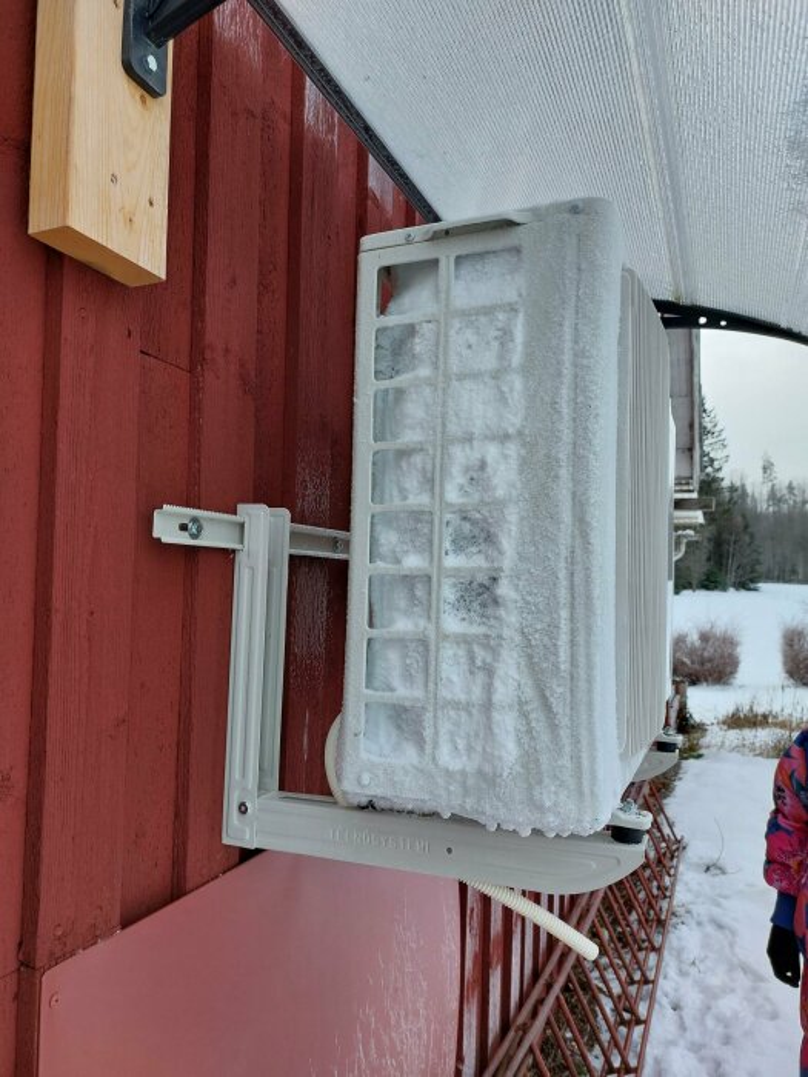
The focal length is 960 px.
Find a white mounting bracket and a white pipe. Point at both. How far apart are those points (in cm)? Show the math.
White mounting bracket: pixel (323, 814), depth ≈ 90.2 cm
White pipe: pixel (485, 888), depth ≈ 88.0 cm
Difference in the image plane ≈ 16.2 cm
Depth difference = 90.2 - 88.0 = 2.2 cm
Total distance = sqrt(difference in the image plane^2 + depth difference^2) = sqrt(16.2^2 + 2.2^2) = 16.3 cm
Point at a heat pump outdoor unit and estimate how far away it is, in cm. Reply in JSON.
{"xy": [474, 570], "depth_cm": 80.9}
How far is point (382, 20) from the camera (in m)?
1.05
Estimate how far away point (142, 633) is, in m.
0.85
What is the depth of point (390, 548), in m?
0.86
